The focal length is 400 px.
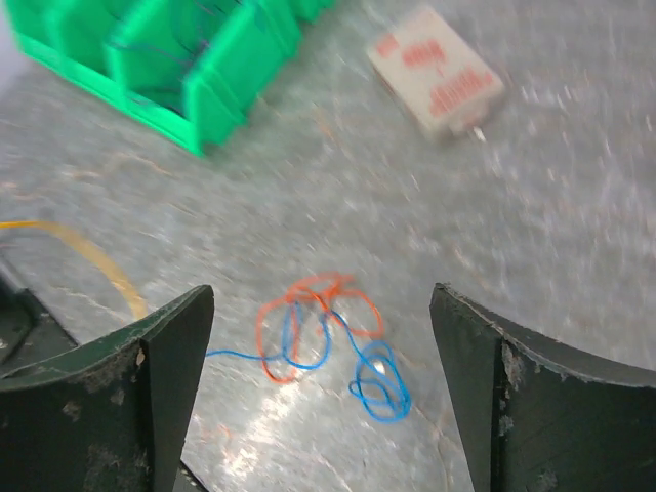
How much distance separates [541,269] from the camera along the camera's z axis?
0.921 ft

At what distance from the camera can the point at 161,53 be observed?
407 millimetres

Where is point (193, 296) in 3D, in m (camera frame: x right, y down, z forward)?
(-0.043, 0.016, 0.129)

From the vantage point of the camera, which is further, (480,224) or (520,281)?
(480,224)

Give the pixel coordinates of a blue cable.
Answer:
(380, 383)

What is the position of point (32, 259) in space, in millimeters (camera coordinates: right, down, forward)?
(-319, 14, 430)

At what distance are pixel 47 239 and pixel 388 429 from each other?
1.328ft

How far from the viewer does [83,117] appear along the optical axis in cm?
48.2

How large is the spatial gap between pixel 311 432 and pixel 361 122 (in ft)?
0.858

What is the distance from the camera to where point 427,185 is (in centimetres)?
32.5

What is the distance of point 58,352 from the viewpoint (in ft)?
1.235

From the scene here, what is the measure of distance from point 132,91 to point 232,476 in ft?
1.203

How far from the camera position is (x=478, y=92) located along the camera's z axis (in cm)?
30.8

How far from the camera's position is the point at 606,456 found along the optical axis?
61 millimetres

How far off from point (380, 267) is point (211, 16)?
0.332 metres

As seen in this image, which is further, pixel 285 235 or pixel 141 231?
pixel 141 231

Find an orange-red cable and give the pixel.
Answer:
[326,299]

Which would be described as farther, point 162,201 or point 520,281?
point 162,201

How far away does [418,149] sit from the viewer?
338 mm
